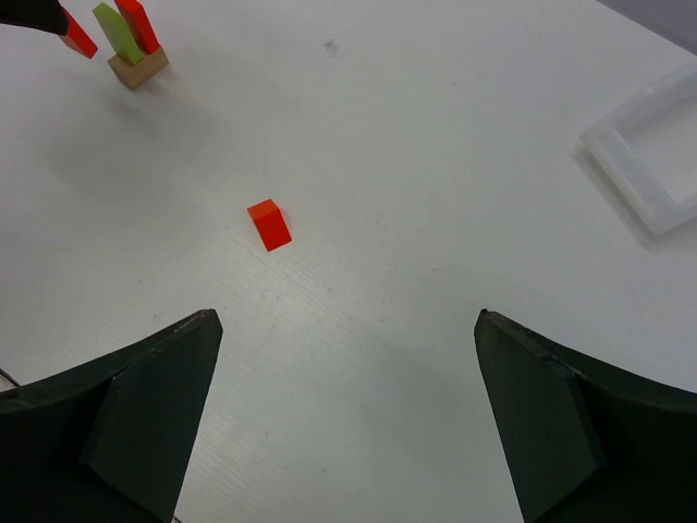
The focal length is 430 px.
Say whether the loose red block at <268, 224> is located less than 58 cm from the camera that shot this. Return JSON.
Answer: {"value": true}
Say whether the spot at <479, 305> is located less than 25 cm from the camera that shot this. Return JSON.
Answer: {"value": false}
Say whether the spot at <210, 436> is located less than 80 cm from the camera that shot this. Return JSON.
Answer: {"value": true}
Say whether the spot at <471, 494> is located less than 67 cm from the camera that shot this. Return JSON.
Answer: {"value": true}
